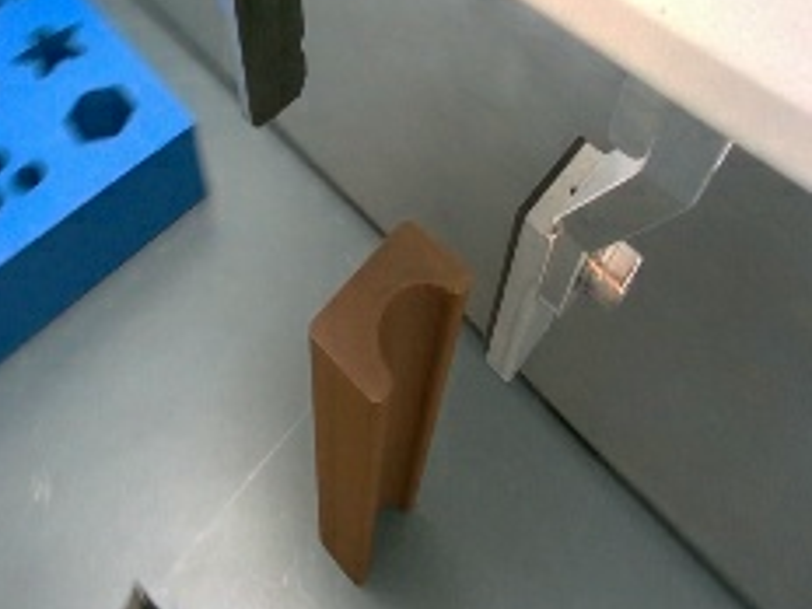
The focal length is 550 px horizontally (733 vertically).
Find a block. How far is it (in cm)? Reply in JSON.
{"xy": [362, 327], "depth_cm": 16.4}
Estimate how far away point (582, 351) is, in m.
0.31
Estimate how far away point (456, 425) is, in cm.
31.7
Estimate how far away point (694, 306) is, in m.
0.28
